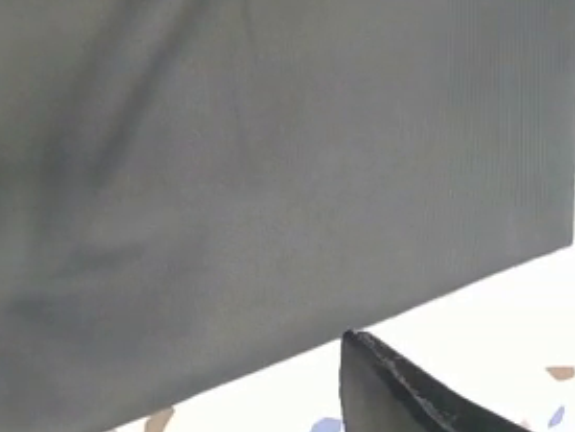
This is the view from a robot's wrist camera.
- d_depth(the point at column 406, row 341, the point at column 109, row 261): 6 cm.
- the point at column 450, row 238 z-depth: 29 cm.
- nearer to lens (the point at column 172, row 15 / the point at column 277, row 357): The point at column 172, row 15.
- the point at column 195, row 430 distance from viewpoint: 26 cm.
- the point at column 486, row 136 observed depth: 28 cm.
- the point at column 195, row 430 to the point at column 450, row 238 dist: 11 cm.
